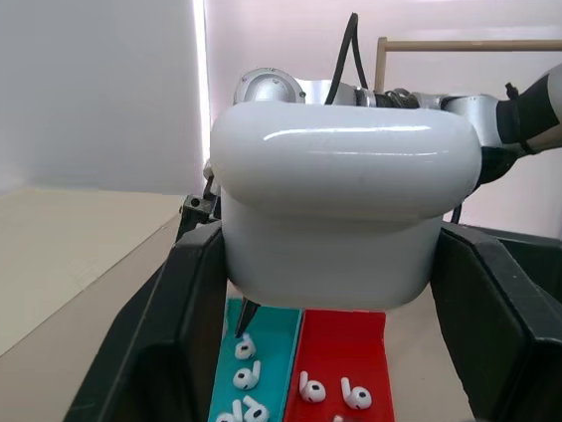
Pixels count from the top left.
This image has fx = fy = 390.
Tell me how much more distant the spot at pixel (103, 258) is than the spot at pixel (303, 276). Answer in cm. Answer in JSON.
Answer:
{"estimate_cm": 40.9}
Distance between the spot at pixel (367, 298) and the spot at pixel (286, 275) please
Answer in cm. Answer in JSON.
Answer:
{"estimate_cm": 2.0}
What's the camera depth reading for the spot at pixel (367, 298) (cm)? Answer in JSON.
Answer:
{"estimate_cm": 9.1}
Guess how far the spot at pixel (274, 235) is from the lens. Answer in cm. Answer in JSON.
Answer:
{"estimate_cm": 8.7}
